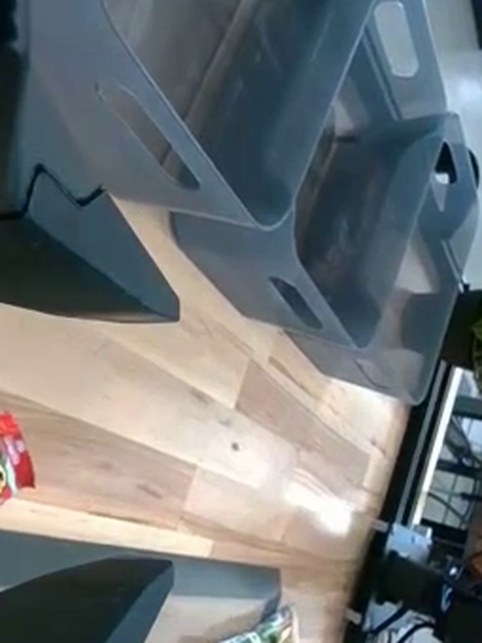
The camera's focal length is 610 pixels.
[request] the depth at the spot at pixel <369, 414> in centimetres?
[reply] 62.7 cm.
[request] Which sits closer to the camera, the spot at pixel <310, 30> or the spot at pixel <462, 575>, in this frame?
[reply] The spot at pixel <310, 30>.
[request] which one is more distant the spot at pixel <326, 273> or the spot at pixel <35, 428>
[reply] The spot at pixel <326, 273>.
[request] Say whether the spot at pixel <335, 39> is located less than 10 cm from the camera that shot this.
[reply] Nope.
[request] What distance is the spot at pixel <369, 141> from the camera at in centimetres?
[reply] 48.5 cm.
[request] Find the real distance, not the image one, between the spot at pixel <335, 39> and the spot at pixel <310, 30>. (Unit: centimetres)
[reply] 1.9 cm.
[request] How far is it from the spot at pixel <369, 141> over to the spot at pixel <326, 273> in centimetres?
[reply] 11.7 cm.
